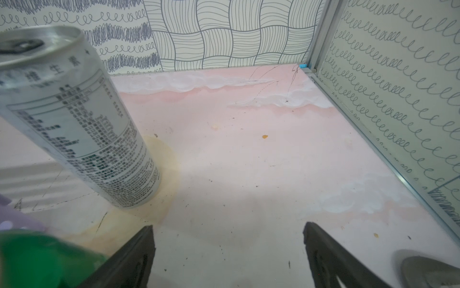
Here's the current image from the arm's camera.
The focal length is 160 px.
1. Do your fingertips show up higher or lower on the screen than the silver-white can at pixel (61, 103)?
lower
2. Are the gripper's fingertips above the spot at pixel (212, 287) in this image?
yes
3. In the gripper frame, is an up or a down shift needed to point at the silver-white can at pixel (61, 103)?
up
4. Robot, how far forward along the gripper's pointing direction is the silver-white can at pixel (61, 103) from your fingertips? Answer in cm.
2.1 centimeters
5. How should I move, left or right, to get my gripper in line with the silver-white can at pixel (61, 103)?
left
